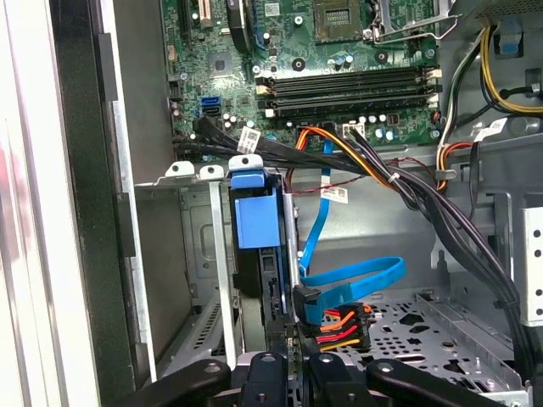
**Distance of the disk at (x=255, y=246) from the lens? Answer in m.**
It's 0.174 metres away.

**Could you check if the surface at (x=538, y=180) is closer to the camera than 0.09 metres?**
no

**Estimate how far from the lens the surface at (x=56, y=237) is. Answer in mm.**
Approximately 342 millimetres.

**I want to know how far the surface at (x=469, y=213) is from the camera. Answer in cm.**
24.7 centimetres, roughly.

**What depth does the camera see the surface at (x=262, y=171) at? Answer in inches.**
It's about 6.8 inches away.

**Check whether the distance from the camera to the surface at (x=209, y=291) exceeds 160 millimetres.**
yes

